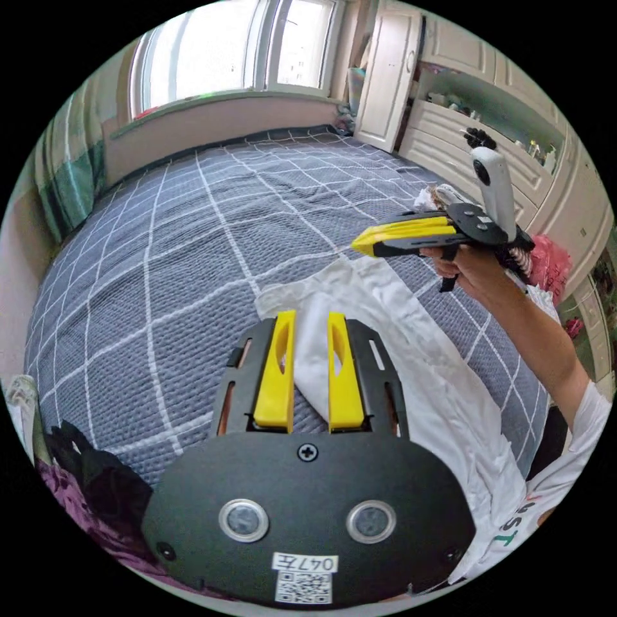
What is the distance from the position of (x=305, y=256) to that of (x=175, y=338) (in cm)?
25.6

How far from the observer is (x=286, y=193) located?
0.46 metres

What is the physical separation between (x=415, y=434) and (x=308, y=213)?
0.49 metres

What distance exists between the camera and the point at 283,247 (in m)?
0.33

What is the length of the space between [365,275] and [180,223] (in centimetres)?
45.2

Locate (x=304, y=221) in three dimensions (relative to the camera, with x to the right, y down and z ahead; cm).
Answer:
(-1.8, -21.6, 39.3)

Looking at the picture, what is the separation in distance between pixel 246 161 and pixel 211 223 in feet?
1.78

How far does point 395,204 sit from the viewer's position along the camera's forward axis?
51.8cm

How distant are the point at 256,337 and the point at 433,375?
10.00 inches

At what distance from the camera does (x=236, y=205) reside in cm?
39.6

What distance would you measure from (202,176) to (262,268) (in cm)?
61.1

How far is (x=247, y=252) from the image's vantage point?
31.4cm

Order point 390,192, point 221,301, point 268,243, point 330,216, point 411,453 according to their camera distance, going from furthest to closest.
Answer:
1. point 390,192
2. point 330,216
3. point 268,243
4. point 221,301
5. point 411,453

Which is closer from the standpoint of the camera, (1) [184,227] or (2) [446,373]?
(2) [446,373]

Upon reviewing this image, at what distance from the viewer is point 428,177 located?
794 millimetres

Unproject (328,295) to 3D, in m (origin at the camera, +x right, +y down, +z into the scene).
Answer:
(0.025, -0.028, 0.283)

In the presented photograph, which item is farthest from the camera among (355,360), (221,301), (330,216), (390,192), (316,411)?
(390,192)

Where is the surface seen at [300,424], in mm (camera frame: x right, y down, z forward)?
(-14, 129, 187)

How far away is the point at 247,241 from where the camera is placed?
0.33m

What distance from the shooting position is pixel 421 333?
26.7 cm

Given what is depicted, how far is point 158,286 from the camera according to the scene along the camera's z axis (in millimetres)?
251

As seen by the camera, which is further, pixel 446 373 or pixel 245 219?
pixel 245 219
